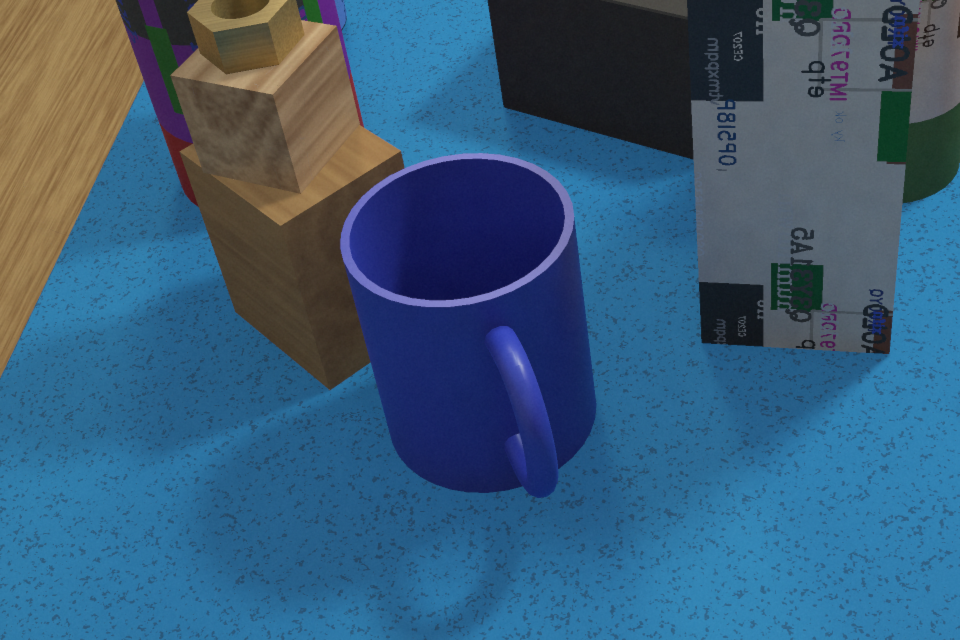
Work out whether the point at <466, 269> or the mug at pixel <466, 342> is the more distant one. point at <466, 269>
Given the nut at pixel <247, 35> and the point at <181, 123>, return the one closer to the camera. nut at pixel <247, 35>
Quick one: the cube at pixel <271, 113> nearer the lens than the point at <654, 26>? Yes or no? yes
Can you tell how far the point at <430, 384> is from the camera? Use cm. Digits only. 46.9
